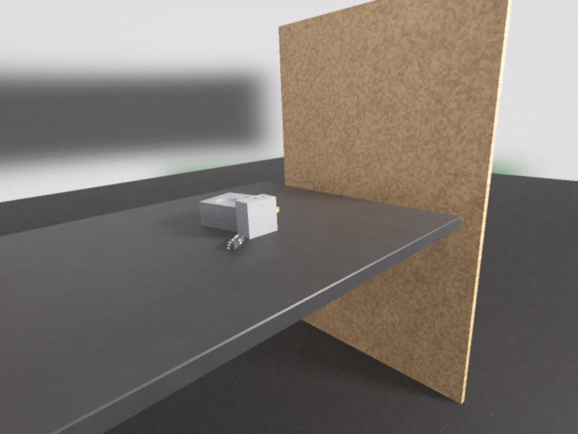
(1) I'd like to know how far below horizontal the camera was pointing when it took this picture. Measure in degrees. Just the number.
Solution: 17
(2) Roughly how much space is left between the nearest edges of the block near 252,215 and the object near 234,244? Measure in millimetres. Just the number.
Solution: 13
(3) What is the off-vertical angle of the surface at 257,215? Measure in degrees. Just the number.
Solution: 0
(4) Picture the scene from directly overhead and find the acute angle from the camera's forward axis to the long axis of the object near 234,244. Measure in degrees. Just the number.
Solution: 15
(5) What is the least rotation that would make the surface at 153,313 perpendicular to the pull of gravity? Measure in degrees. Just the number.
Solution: 0
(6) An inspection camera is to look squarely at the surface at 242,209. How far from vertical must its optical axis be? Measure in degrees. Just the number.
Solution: 90
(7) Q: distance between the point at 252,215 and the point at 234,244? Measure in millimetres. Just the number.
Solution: 82
